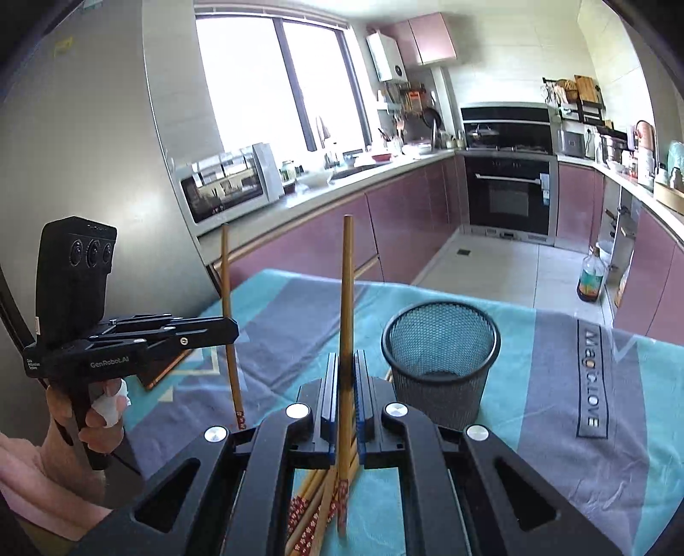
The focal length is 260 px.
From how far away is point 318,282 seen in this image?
0.47 metres

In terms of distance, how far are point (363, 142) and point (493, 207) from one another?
127.7 cm

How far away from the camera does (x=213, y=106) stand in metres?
1.00

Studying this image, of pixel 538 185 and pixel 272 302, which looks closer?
pixel 272 302

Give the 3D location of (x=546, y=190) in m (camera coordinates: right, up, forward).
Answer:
(1.595, 0.823, 1.478)

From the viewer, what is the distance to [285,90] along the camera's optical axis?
132.8 centimetres

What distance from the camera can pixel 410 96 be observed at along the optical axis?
1973 mm

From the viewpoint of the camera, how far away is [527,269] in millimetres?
1539

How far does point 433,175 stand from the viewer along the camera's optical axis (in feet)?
5.21

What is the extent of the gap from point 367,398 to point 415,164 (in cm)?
153.9

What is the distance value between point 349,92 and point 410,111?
65.8cm

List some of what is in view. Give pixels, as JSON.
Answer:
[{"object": "black mesh cup", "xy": [443, 355]}, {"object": "brown bottle", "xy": [592, 278]}]

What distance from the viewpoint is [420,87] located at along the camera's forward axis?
1941 mm

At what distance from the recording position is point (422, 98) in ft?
6.52

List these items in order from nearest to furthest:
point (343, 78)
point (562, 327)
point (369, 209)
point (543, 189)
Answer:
point (562, 327) → point (369, 209) → point (543, 189) → point (343, 78)

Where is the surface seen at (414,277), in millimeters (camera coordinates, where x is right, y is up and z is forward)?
(448, 114, 1614)

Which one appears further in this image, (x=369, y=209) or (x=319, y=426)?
(x=369, y=209)

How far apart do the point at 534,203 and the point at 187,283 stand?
230.8 centimetres
